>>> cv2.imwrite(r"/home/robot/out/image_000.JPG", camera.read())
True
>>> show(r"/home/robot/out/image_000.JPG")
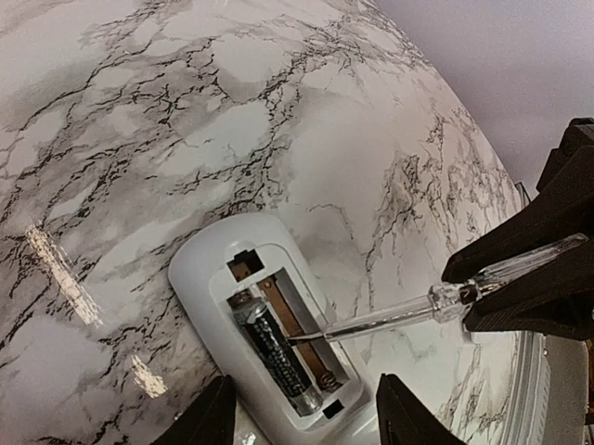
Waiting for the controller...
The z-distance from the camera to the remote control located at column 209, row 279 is 4 inches.
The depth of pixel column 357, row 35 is 11 inches.
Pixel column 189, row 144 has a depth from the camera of 5 inches.
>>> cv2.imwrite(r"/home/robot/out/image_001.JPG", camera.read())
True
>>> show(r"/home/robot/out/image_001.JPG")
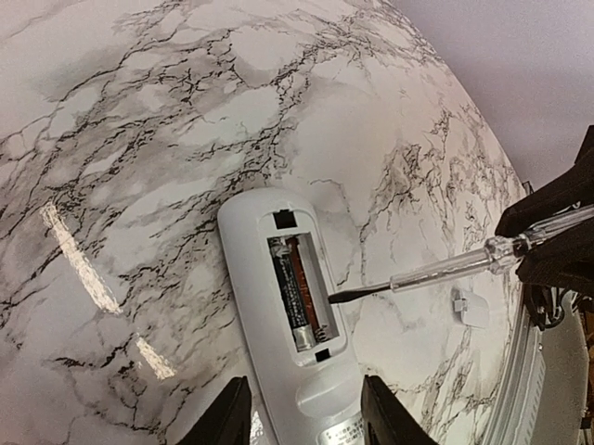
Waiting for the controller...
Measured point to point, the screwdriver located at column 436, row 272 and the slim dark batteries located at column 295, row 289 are 2 inches apart.
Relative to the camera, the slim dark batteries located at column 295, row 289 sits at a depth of 5 inches.
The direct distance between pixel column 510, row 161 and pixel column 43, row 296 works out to 26 inches.
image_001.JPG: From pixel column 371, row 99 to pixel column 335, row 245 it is 6 inches.
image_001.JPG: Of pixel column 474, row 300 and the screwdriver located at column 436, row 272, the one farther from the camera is pixel column 474, row 300.
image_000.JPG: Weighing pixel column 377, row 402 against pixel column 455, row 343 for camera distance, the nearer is pixel column 377, row 402.
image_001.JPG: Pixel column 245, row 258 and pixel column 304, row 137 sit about 4 inches from each other.
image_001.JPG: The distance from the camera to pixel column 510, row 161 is 19 inches.
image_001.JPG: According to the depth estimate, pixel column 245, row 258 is 5 inches from the camera.
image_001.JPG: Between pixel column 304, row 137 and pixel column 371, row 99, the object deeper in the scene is pixel column 371, row 99.
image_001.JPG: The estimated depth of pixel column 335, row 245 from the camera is 6 inches.
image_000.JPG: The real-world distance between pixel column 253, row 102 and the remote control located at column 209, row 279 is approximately 4 inches.
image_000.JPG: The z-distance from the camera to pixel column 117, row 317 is 3 inches.
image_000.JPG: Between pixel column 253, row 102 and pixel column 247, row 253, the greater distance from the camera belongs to pixel column 253, row 102.
